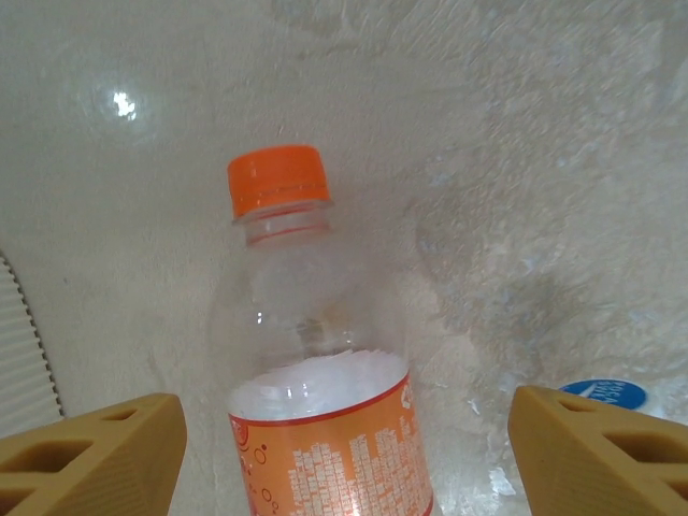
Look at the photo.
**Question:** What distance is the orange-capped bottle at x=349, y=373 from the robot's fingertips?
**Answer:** 14 mm

